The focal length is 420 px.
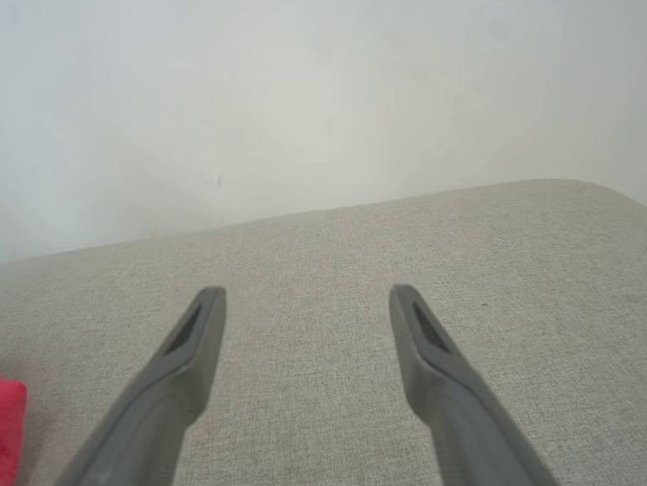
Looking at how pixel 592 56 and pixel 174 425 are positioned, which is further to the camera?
pixel 592 56

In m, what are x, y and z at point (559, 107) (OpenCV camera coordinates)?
(0.315, -0.180, 0.548)

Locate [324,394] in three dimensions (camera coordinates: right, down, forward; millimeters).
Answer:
(1, 81, 217)

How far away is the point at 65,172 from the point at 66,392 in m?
0.411

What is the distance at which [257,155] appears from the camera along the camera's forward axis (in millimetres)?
555

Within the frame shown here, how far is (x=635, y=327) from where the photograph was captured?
23.8 cm

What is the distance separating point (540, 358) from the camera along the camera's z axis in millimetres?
225

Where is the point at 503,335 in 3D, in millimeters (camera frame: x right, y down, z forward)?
(106, 55, 241)

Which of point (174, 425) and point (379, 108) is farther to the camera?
point (379, 108)

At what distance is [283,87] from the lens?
518mm

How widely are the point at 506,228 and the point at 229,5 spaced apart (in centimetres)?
39.1

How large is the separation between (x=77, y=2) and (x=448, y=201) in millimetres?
470

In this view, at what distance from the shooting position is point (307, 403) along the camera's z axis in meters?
0.214

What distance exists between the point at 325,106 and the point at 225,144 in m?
0.140

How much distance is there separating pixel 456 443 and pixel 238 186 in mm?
535

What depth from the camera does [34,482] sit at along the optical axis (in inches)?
7.56

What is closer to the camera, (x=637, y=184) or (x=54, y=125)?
(x=54, y=125)

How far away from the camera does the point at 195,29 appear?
0.483 meters

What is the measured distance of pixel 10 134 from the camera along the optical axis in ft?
1.716

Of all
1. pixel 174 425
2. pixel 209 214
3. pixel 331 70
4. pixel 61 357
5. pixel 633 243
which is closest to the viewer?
pixel 174 425

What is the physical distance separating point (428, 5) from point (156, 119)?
1.178ft

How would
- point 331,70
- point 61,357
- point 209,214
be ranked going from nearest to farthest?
point 61,357
point 331,70
point 209,214

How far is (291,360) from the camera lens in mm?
240
